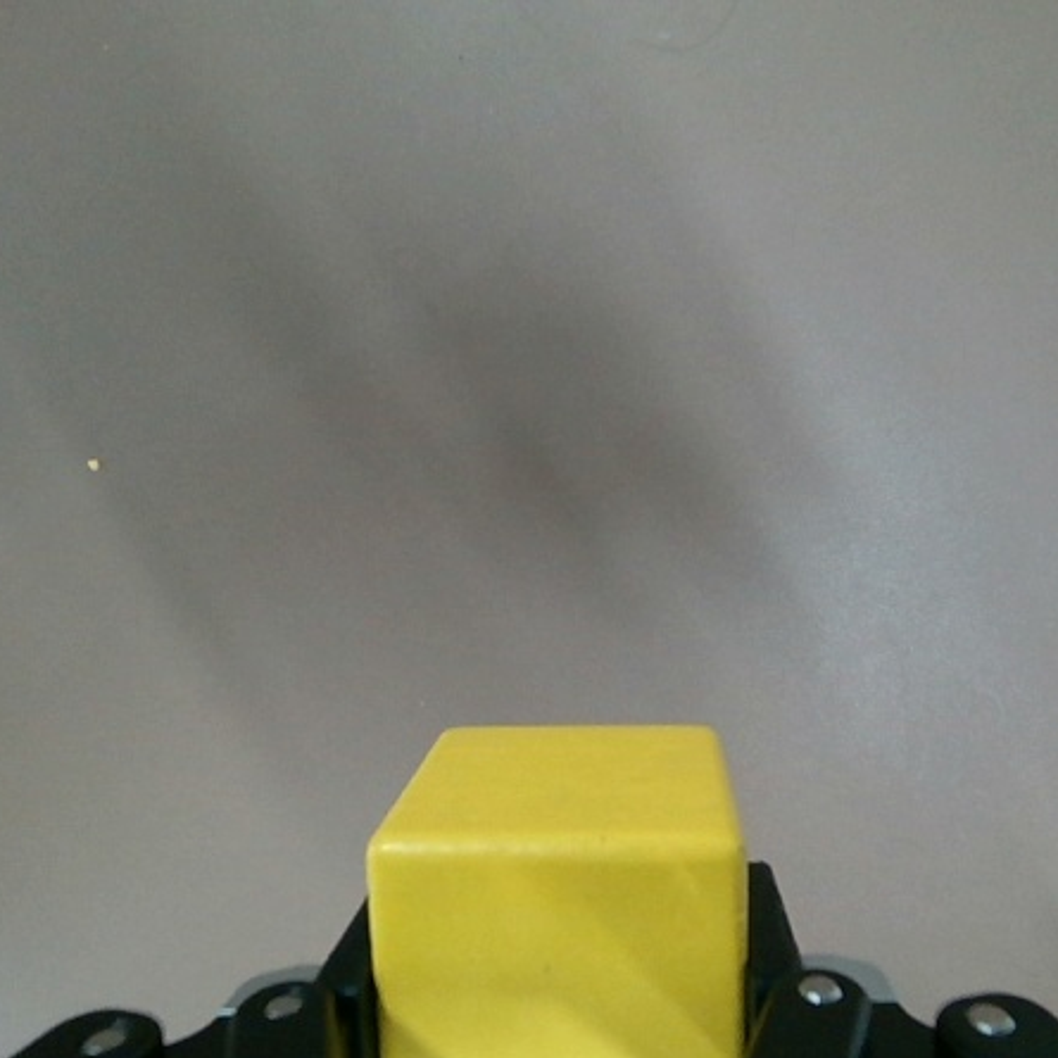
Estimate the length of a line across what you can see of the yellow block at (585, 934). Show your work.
Real span ≈ 5.0 cm
Edge pixels: (372, 934), (745, 934)
Span in the image = 745 − 372 = 373 px
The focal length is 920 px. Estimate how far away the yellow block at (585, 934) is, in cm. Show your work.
Depth = focal length × real span ÷ span in the image = 920 × 5.0 ÷ 373 = 12.3 cm
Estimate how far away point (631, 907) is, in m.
0.12
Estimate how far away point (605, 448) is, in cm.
37.7
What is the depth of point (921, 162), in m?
0.35
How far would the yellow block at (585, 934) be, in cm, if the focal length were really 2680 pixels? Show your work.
Depth = focal length × real span ÷ span in the image = 2680 × 5.0 ÷ 373 = 35.9 cm
